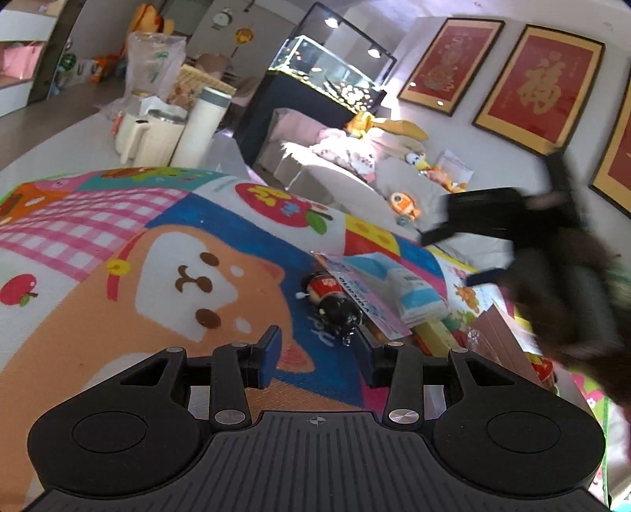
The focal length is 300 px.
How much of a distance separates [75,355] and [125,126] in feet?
1.827

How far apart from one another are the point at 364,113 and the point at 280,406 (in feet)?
8.007

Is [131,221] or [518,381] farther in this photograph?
[131,221]

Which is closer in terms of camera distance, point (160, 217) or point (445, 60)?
point (160, 217)

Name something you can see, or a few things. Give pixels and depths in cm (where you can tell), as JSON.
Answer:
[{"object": "bright cartoon play mat", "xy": [165, 252], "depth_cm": 19.6}, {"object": "small doll", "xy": [335, 299], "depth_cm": 23.4}, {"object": "sofa", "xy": [355, 177]}, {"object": "blue-and-white box", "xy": [414, 288], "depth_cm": 29.2}]

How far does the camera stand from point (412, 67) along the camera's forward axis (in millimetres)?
2175

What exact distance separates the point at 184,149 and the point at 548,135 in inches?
70.08

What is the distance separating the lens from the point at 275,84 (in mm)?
1924

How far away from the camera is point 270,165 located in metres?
1.821

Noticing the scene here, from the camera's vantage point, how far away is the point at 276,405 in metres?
0.144

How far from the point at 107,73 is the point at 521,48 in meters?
4.556

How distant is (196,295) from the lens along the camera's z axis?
17.9 cm

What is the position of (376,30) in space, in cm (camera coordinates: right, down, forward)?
(75.2, -288.5, 281.8)

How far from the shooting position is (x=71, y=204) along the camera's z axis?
230mm

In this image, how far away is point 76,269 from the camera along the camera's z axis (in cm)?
13.8

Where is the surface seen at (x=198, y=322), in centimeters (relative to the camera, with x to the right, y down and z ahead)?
(-7.0, 3.7, 16.2)

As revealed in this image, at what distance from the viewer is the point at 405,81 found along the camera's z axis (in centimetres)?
222.8

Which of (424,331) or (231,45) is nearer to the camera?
(424,331)
